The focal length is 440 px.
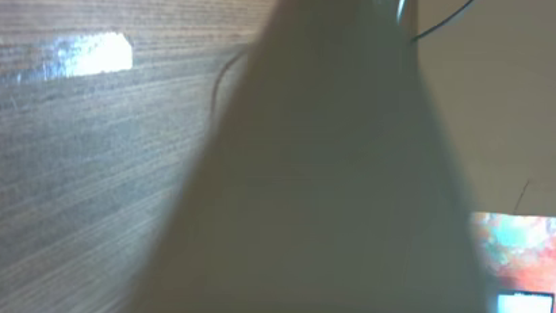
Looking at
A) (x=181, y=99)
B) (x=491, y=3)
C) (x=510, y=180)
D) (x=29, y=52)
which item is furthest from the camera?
(x=510, y=180)

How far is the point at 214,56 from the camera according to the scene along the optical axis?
1.041 ft

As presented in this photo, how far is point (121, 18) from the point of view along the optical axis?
0.249 metres

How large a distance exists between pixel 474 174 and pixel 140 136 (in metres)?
0.770

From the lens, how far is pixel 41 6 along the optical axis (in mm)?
211

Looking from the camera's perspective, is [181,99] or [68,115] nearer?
[68,115]

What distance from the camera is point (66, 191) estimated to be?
22.4 centimetres

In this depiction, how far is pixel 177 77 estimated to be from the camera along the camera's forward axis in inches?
11.32

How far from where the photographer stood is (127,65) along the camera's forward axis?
0.253 meters

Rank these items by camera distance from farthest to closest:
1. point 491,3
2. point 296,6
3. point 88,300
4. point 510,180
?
point 510,180, point 491,3, point 296,6, point 88,300

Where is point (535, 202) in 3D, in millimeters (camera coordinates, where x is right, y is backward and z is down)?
(523, -829, 92)

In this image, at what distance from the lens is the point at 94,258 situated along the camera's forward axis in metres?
0.238

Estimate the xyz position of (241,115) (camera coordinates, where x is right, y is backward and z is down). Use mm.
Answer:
(-26, -344, -30)

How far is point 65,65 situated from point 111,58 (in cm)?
2.7

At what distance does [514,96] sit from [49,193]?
79.8cm

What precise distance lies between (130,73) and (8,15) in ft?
0.211

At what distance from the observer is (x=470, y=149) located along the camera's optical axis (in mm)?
847

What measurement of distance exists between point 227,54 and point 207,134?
0.203ft

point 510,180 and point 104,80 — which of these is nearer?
point 104,80

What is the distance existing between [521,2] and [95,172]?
764mm

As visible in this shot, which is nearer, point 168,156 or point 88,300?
point 88,300

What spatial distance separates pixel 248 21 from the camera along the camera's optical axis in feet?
1.154

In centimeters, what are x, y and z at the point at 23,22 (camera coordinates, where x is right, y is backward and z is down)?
(-10.7, -20.5, -5.6)
